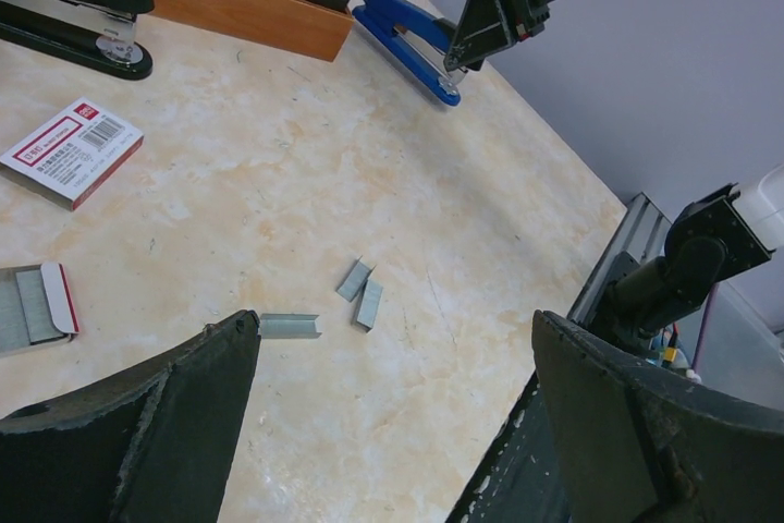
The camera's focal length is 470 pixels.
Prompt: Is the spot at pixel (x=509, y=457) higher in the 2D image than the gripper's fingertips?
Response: No.

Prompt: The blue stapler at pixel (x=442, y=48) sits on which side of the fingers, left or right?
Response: Going by the photo, right.

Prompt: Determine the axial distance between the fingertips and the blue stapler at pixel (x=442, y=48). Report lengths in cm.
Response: 41 centimeters in the pointing direction.

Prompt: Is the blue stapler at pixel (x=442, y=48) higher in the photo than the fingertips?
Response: Yes.

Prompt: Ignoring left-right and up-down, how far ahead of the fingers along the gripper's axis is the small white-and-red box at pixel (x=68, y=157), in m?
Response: About 0.13 meters.

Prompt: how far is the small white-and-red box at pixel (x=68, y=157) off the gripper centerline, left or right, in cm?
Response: Best guess: 18 centimeters to the left.

